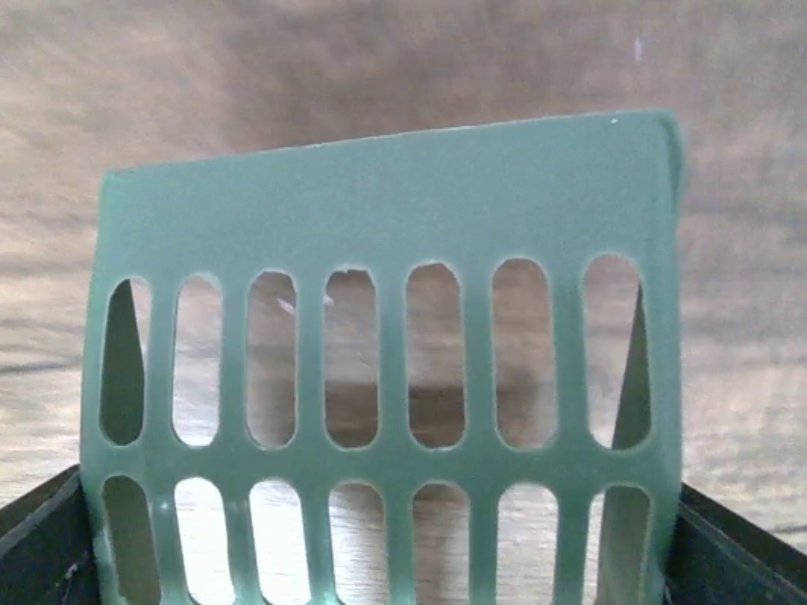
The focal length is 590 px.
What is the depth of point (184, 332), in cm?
13.8
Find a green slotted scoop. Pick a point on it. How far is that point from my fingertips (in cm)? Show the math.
Where the fingertips would meet: at (366, 501), depth ≈ 9.5 cm
Green slotted scoop: at (560, 193), depth ≈ 7.6 cm
Ahead = object depth - fingertip depth = 7.6 - 9.5 = -1.9 cm
Right of the fingertips ≈ 2.5 cm
Down from the fingertips ≈ -4.7 cm
Distance = √(ahead² + right² + down²) = √((-1.9)² + 2.5² + (-4.7)²) = 5.7 cm
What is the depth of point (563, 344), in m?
0.074
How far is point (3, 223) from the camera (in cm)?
13.7
